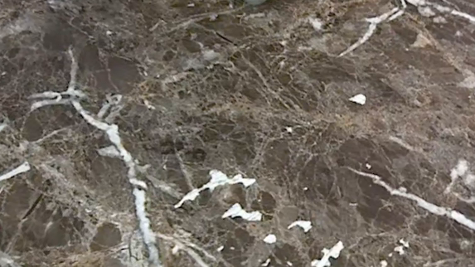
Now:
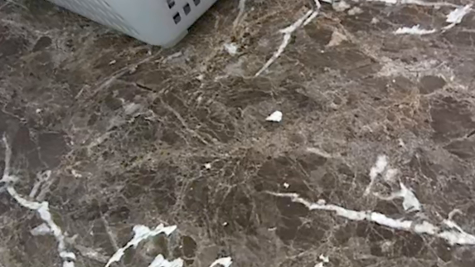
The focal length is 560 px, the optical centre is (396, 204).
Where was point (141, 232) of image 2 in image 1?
[218, 178]
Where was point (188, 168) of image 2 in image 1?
[269, 127]
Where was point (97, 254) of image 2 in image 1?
[170, 188]
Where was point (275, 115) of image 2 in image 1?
[359, 98]
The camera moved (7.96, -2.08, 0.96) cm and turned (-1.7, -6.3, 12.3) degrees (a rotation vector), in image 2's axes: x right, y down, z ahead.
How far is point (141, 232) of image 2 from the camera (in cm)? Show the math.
In image 1: (218, 178)
Lens distortion: small
Corrected for the turn = (218, 178) rotated by (1.7, 6.3, -12.3) degrees = (280, 193)
Parallax in x = 280 - 141 = 139 px
Pixels from centre = 280 - 396 = -116 px
Depth = (focal length * move right - pixels from centre * move ahead) / parallax = (560 * 7.96 - (-116) * 0.96) / 139 = (4457.6 - (-111.36)) / 139 = 4568.96 / 139 = 32.9 cm
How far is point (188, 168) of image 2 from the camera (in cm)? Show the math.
In image 1: (269, 127)
Lens distortion: small, but non-square pixels can throw off triangulation
Depth by eye ~ 34.9 cm
